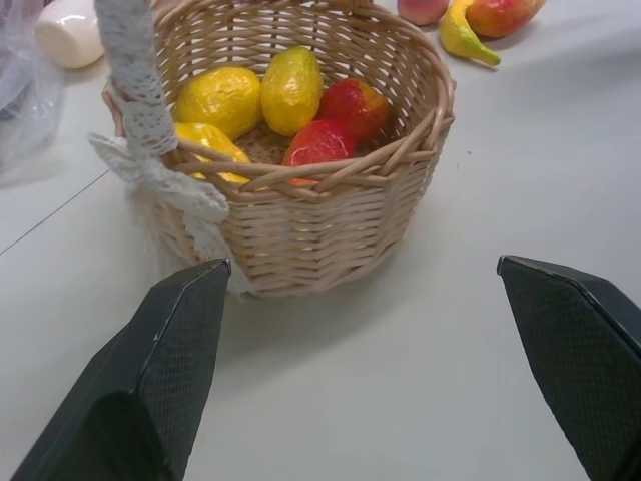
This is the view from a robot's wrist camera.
Is the point at <168, 347> located more distant from the camera compared to the basket at <301, 242>? Answer in JSON. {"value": false}
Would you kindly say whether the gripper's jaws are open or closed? Open
How far is the point at <204, 399> from me, looking through this camera in mm? Roughly is fine. Answer in JSON. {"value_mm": 79}
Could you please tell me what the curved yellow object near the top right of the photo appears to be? A banana
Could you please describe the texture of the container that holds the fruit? It has a woven, wicker-like texture.
Would you say the point at <412, 103> or the point at <118, 337> is farther from the camera? Answer in JSON. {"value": "point at <412, 103>"}
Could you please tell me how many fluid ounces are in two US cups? 16 US fluid ounces
how far away is the point at <399, 238> from the camera in this shot
Answer in mm. Roughly is fine. Answer in JSON. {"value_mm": 234}
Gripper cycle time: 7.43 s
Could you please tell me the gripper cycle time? The gripper cycle time is 7.43 s.
